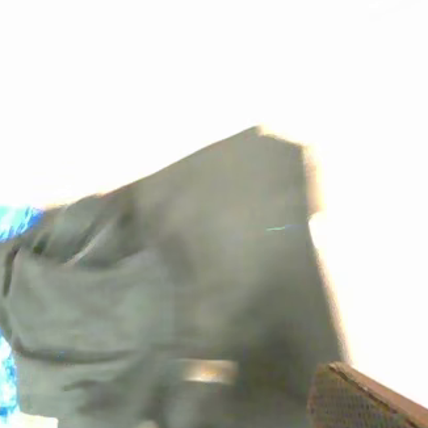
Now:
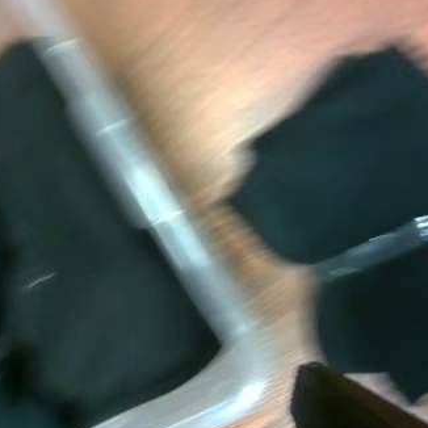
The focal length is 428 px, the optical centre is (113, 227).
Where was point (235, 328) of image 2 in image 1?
out of view
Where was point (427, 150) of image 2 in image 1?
out of view
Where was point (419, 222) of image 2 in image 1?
out of view
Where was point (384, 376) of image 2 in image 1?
out of view
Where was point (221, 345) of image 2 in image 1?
out of view
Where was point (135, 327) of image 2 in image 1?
out of view
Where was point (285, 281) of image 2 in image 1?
hidden
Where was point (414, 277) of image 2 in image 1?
out of view
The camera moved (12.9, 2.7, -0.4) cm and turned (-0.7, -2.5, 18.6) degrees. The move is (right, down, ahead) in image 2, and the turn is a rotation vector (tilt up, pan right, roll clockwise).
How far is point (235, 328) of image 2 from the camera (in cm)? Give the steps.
Same point in image 1: out of view, so can't triangulate
Depth ≈ 18.0 cm
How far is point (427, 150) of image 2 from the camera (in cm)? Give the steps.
Same point in image 1: out of view, so can't triangulate
Depth ≈ 24.6 cm
